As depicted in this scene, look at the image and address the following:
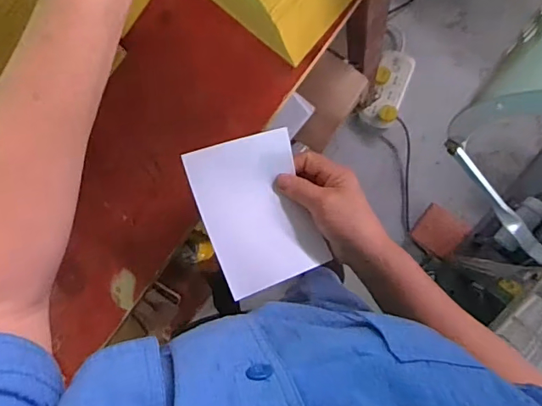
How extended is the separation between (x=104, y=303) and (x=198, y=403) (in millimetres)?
330

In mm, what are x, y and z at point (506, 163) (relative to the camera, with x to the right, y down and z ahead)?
(668, -113, 1373)

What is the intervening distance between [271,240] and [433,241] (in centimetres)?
78.2

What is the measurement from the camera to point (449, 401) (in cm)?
25.8

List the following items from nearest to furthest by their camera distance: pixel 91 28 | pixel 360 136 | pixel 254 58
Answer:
pixel 91 28, pixel 254 58, pixel 360 136

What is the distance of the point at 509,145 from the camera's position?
1.368m

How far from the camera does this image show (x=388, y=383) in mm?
276

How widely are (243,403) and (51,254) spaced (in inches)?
6.08

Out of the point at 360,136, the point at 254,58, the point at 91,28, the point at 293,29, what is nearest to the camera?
the point at 91,28

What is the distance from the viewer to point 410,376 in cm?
27.4

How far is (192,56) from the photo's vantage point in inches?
20.62

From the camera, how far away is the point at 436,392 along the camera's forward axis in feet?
0.862

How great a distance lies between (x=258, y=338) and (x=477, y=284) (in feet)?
2.894

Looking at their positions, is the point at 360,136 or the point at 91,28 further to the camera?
the point at 360,136

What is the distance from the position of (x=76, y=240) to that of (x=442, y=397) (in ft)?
1.440

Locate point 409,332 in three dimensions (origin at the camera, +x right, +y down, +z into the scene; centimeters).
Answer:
(9.2, 8.7, 32.0)

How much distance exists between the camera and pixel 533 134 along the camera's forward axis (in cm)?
135.8

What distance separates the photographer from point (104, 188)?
0.548m

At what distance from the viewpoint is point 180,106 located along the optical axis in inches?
20.87

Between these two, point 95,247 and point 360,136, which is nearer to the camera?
point 95,247

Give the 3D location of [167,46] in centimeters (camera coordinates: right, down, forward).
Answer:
(-11.5, -17.4, 53.0)

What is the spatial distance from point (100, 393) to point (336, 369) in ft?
0.442

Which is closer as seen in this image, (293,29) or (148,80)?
(293,29)
